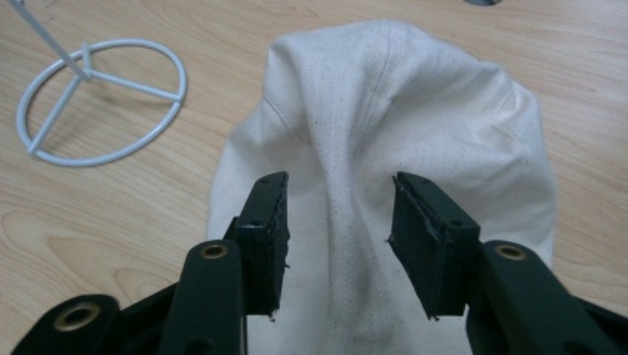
Out of the point at x=242, y=55 and the point at x=542, y=230, closest to the camera is the point at x=542, y=230.
In the comparison between the point at x=17, y=296 and the point at x=259, y=261, the closer to the camera is the point at x=259, y=261.
Seen from the camera, the point at x=19, y=148 lies at a depth of 24.8 cm.
The point at x=579, y=114 is at a depth of 25.0 cm.
